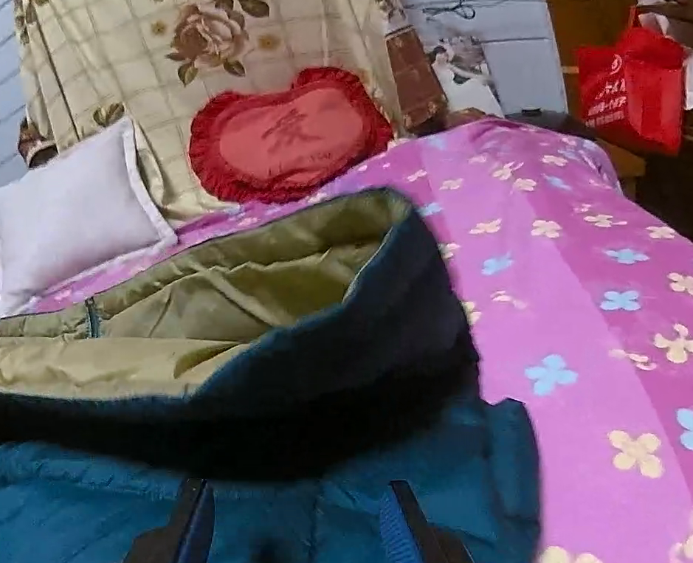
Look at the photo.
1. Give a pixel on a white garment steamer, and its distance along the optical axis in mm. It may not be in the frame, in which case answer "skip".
skip
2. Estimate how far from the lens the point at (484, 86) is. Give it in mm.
1049 mm
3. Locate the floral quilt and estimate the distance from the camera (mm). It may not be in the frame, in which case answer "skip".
(204, 16), 914 mm
